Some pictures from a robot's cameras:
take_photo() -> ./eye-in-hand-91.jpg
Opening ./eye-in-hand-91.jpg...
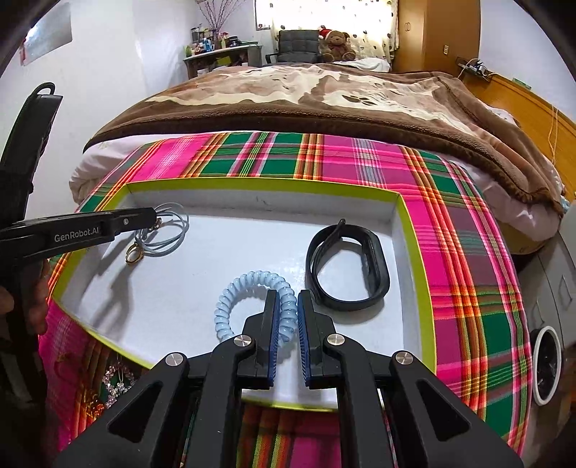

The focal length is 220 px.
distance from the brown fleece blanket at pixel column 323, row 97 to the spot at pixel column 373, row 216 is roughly 699 millimeters
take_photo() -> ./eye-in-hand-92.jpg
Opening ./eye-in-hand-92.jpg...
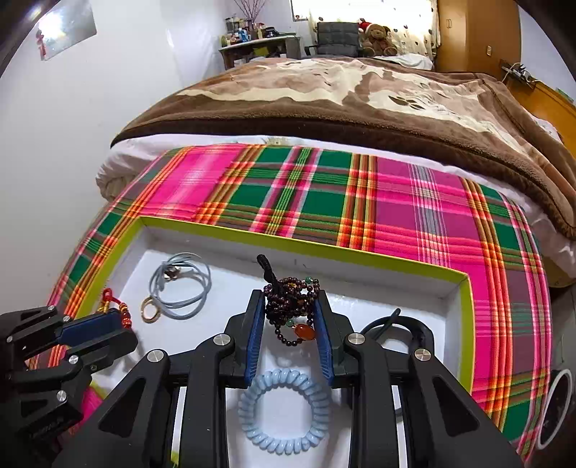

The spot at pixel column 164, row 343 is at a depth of 133 millimeters.
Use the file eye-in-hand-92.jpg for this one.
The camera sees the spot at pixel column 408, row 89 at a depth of 645 millimeters.
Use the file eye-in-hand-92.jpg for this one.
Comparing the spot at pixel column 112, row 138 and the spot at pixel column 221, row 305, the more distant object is the spot at pixel column 112, row 138.
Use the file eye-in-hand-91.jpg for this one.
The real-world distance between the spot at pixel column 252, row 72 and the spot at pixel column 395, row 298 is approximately 1524 millimeters.
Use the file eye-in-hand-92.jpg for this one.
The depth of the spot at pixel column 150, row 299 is 153 millimeters.
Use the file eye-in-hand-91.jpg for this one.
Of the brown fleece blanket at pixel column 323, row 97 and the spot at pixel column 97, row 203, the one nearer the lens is the spot at pixel column 97, row 203.
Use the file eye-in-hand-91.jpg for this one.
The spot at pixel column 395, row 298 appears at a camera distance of 136 millimeters.
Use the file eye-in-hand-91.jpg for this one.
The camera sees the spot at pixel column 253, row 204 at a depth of 188 millimeters.
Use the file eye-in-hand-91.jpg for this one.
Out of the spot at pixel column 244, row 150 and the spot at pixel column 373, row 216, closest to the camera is the spot at pixel column 373, row 216.
